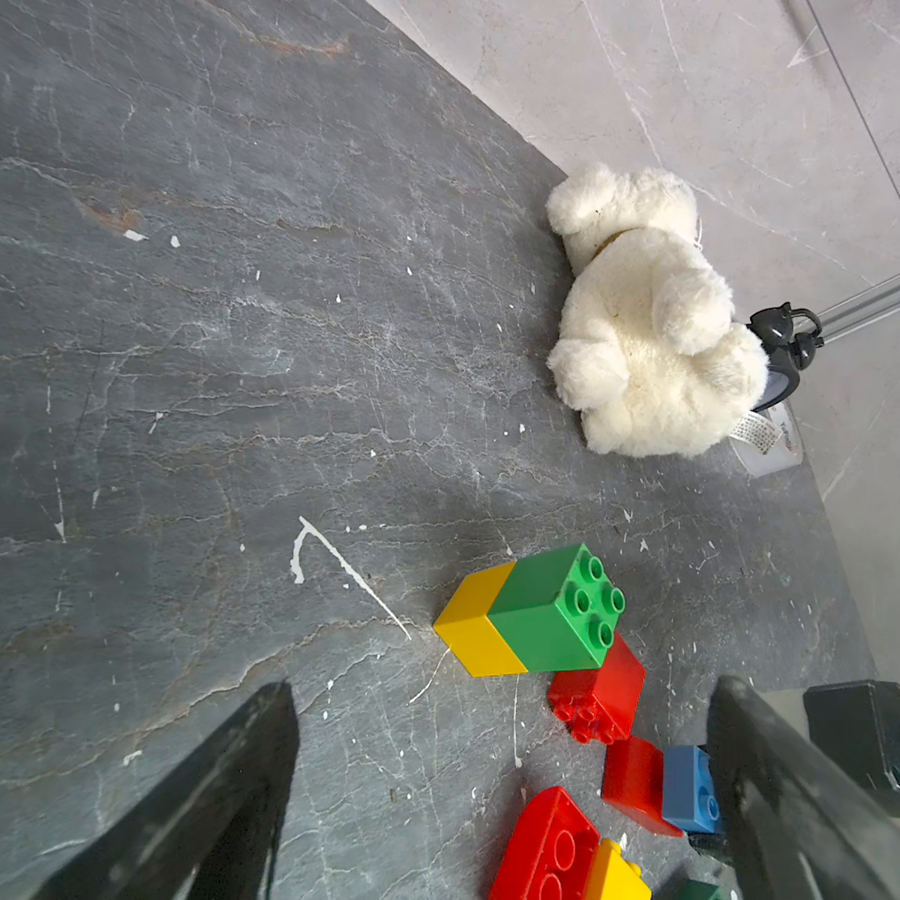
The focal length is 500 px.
Q1. If the photo is cropped starting at the lower edge, would the green brick located at x=556, y=610 be removed before the white plush toy?
1. yes 2. no
A1. 1

Q2. If a grayscale depth render shows close things white and distant things black, which would be whiter, the white plush toy or the green brick located at x=556, y=610?
1. the white plush toy 2. the green brick
A2. 2

Q3. Moving straight at a fixed speed, which of the green brick located at x=556, y=610 or the white plush toy would take the camera fewer seconds to touch?
1. the white plush toy 2. the green brick
A3. 2

Q4. If this image were spun half a turn, would the gripper appear right of the white plush toy?
1. yes 2. no
A4. 1

Q5. Viewing this photo on a small screen that starts at the top and scrolls down, which of the green brick located at x=556, y=610 or the white plush toy comes into view last?
1. the white plush toy 2. the green brick
A5. 2

